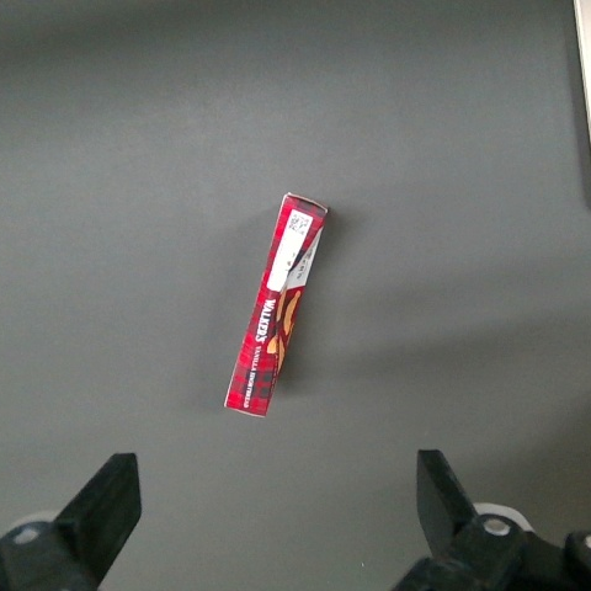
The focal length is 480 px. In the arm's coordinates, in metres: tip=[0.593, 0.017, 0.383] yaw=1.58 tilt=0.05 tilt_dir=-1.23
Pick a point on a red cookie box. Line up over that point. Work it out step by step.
Red cookie box: at (278, 304)
Where the gripper would land: (314, 287)
Gap right in the picture ≈ -0.029 m
Gap up in the picture ≈ -0.002 m
Picture right, in the arm's axes = (cos(yaw), sin(yaw)) = (cos(1.58), sin(1.58)) = (-0.009, 1.000)
Picture up, in the arm's axes = (-sin(yaw), cos(yaw)) = (-1.000, -0.009)
Move = gap right * picture right + gap up * picture up = -0.029 * (-0.009, 1.000) + (-0.002) * (-1.000, -0.009) = (0.002, -0.029) m
New position = tip + move = (0.593, 0.017) + (0.002, -0.029) = (0.595, -0.012) m
Distance to move = sqrt(0.002^2 + (-0.029)^2) = 0.029 m
Lined up before moving (within 0.02 m)? 0.029 >= 0.02, so no
